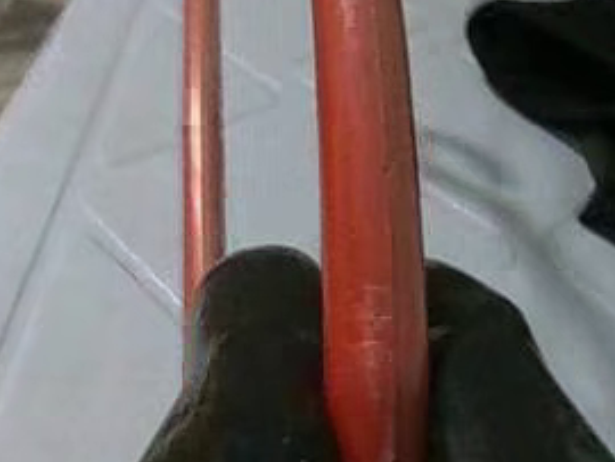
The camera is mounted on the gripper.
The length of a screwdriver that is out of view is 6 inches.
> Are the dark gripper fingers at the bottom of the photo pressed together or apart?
The dark gripper fingers are apart.
> What's the range from the camera to the red bar seen at 354,142? Report lengths in mm.
71mm.
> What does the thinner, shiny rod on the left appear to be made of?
Copper-coloured metal
> Which is closer to the camera if you compare the surface at 7,155 and the surface at 71,403?
The surface at 71,403.
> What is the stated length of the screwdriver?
6 inches
> Guess how far the surface at 554,422 is from the lens. Report lengths in mm.
66mm.
> So how far away from us is the surface at 611,306 in this picture? Report lengths in mm.
273mm.
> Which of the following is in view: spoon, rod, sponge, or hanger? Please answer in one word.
Rod
